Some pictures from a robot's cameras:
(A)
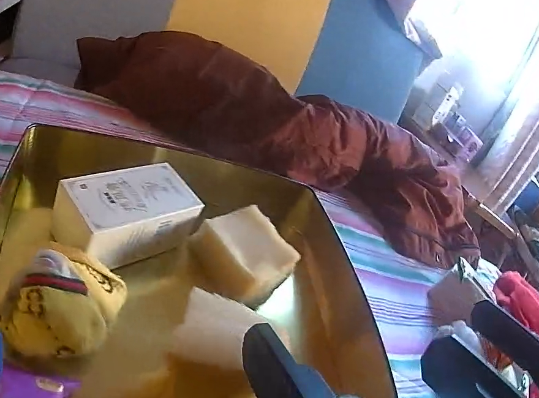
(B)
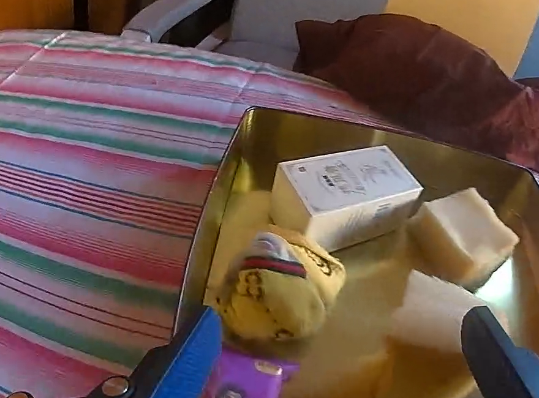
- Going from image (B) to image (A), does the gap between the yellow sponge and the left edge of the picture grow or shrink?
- shrink
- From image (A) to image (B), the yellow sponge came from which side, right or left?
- left
